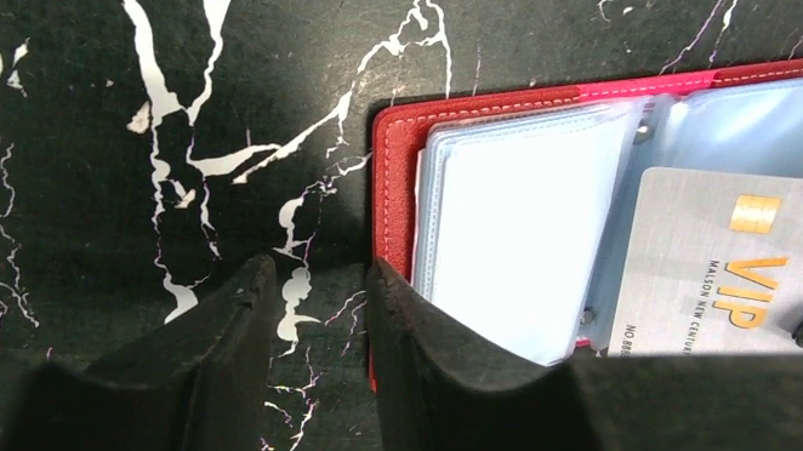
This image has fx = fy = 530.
how far is the hand from the red card holder at (402, 126) at the finger tips
(Unit: millimeters)
Answer:
about 45 millimetres
